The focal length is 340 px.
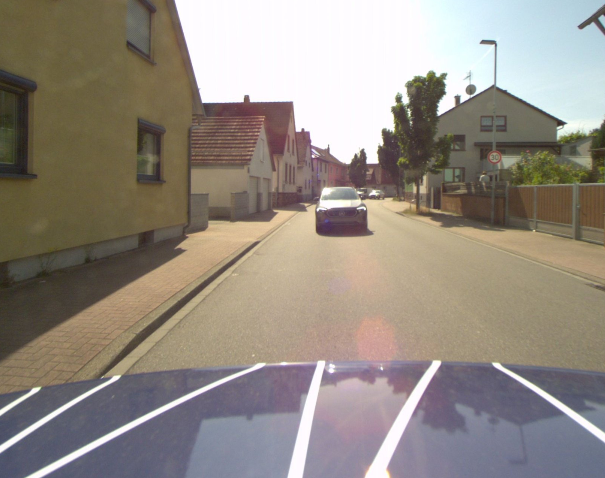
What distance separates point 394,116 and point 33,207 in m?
17.2

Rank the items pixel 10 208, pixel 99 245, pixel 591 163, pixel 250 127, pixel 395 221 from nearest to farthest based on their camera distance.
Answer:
pixel 10 208, pixel 99 245, pixel 395 221, pixel 250 127, pixel 591 163

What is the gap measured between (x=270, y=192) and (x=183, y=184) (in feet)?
44.9

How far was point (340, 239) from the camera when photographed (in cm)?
1135

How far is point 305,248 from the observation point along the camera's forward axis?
9.98 meters

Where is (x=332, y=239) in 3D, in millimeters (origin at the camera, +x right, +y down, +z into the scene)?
(1017, -4, 11353)

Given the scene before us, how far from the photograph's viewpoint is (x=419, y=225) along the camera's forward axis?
1613cm

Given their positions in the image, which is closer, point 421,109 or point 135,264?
point 135,264

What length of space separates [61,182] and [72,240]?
38.4 inches

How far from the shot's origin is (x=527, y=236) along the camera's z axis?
11735 millimetres

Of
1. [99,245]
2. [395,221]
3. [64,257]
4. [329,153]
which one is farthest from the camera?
[329,153]

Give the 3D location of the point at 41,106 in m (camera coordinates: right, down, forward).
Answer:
(-3.86, -1.98, 5.07)

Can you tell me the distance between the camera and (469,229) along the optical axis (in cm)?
1402

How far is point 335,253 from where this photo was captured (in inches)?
355

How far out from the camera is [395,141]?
51.5 meters

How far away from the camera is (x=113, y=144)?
6692 millimetres

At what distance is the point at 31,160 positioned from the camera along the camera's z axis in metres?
5.05

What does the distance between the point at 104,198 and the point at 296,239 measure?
6.00 meters

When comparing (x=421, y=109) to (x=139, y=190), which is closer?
(x=139, y=190)

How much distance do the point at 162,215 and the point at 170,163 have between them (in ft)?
4.52

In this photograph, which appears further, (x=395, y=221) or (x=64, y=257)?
(x=395, y=221)

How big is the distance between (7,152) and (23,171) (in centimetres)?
34

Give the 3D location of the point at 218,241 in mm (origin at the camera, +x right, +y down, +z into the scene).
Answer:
(-2518, 12, 10634)
